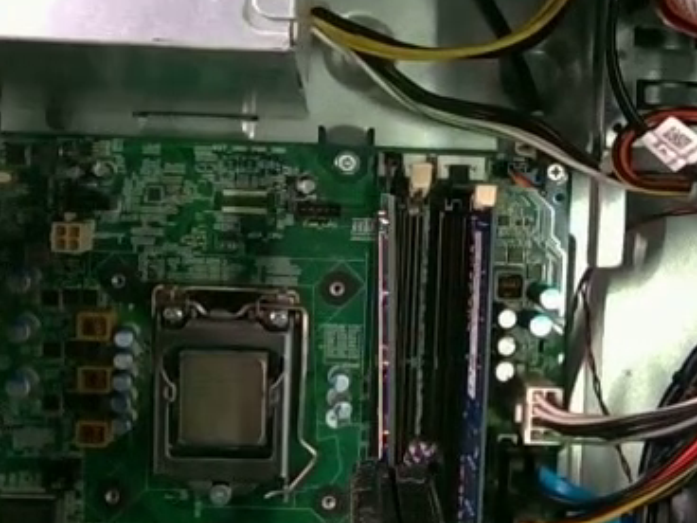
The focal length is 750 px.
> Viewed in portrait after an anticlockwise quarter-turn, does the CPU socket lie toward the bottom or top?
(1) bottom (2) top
(1)
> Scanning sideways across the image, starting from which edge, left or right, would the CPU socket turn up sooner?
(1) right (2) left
(2)
